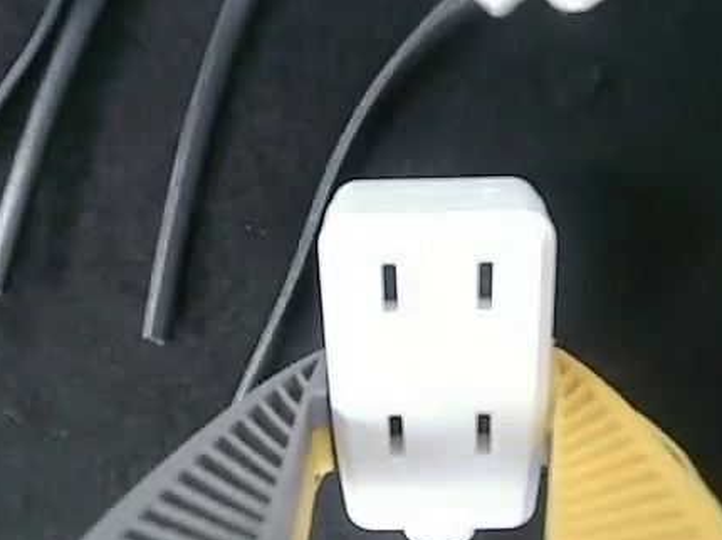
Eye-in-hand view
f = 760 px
Operator: Note to self: check how much farther the spot at (326, 116) is from the camera than the white outlet socket @ (437, 353). Roughly is fine. Use a full sentence.
Robot: With the white outlet socket @ (437, 353) set to zero depth, the spot at (326, 116) sits at 1 in.
Operator: Looking at this photo, what's the depth of the spot at (188, 299)? Roughly is fine. Use a full sentence.
Robot: The depth of the spot at (188, 299) is 6 in.
Operator: Find the depth of the spot at (423, 396). Roughly is fine. Use a full sentence.
Robot: The spot at (423, 396) is at a depth of 4 in.
Operator: So which is further, the spot at (371, 215) or the spot at (598, 150)? Use a full sentence.
Robot: Of the spot at (371, 215) and the spot at (598, 150), the camera is farther from the spot at (598, 150).
Operator: How far does the spot at (531, 371) lie from the point of view of this shot? Roughly is fine. Use a full sentence.
Robot: The camera sees the spot at (531, 371) at a depth of 4 in.
Operator: Please tell me the depth of the spot at (675, 106) as seen from the camera. Roughly is fine. Use a full sentence.
Robot: The distance between the lens and the spot at (675, 106) is 5 in.
